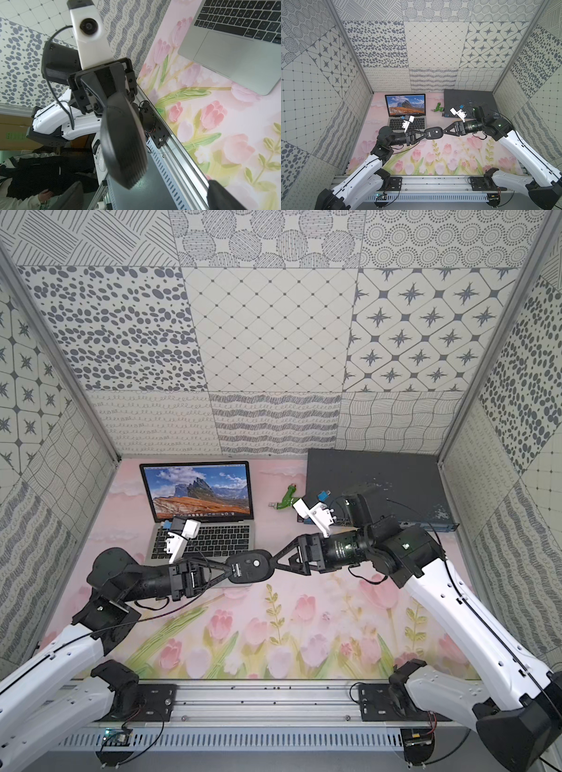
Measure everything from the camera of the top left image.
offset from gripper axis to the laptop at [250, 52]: Right: 9.3 inches, up: 1.6 inches
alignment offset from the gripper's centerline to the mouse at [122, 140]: Left: 0.6 inches, up: 0.9 inches
